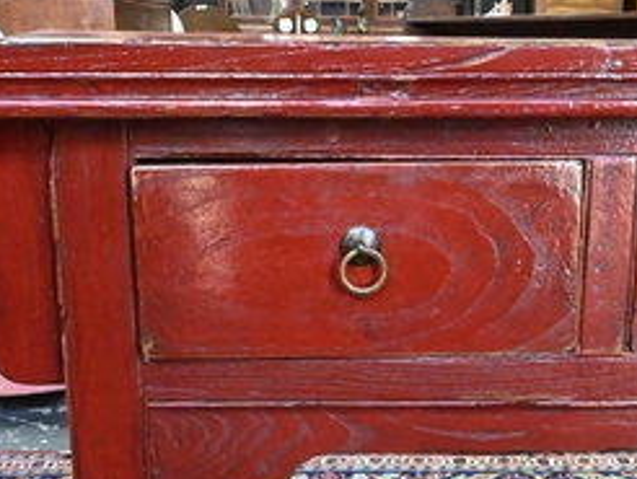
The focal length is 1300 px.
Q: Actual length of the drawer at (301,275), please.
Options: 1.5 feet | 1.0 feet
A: 1.5 feet
